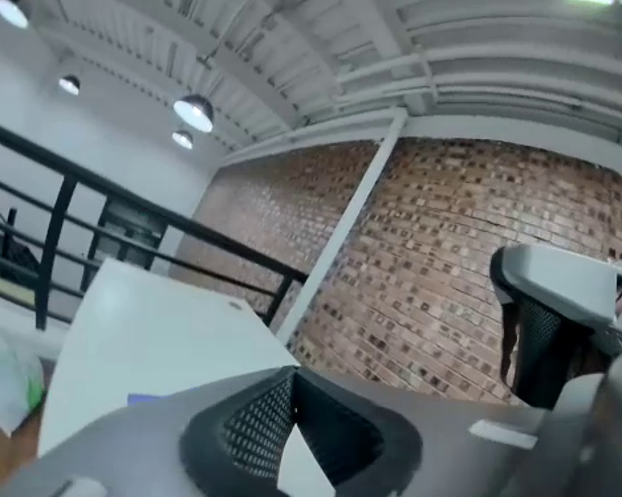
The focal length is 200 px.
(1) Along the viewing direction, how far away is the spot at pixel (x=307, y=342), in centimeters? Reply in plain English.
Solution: The spot at pixel (x=307, y=342) is at a depth of 136.9 centimeters.
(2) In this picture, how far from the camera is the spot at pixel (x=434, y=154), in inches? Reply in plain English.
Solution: From the lens, the spot at pixel (x=434, y=154) is about 52.7 inches away.
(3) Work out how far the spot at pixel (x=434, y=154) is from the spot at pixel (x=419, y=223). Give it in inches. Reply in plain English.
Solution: The estimated distance from the spot at pixel (x=419, y=223) to the spot at pixel (x=434, y=154) is 23.7 inches.
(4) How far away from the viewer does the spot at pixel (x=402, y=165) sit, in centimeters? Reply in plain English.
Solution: The distance between the lens and the spot at pixel (x=402, y=165) is 149.0 centimeters.
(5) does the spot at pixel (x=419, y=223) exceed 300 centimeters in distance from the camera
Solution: No
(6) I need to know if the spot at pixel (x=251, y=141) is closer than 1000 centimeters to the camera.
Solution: Yes
